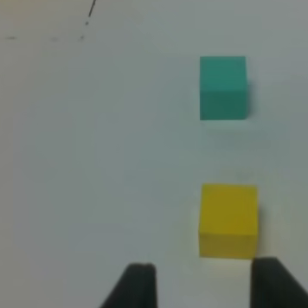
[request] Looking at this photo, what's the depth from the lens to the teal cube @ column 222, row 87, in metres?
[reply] Roughly 0.410 metres.
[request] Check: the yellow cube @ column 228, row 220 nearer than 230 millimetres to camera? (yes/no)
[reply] No.
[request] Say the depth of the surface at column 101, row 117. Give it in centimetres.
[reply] Roughly 44.4 centimetres.
